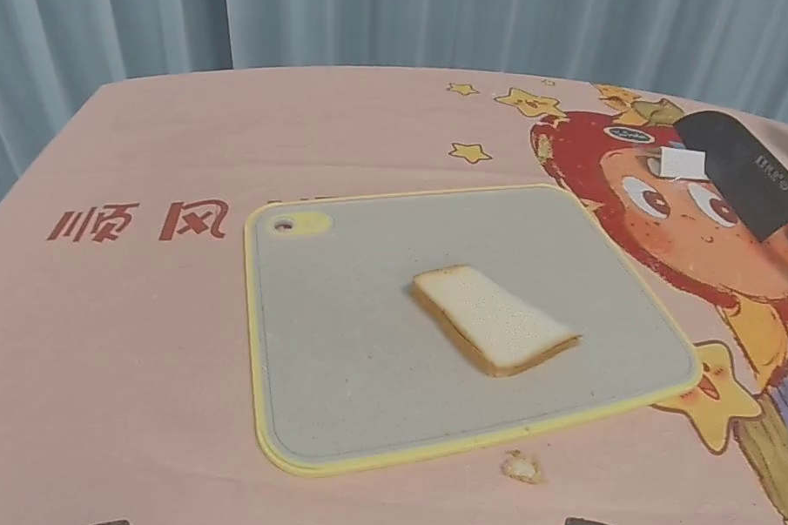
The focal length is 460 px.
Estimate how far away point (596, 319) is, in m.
0.250
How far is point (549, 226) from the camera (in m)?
0.309
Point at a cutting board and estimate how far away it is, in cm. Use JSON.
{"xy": [358, 382], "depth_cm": 22.5}
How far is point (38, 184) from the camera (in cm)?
36.7
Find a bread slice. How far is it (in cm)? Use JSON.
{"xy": [497, 326], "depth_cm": 23.4}
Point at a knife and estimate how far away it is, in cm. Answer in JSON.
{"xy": [741, 164], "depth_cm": 32.2}
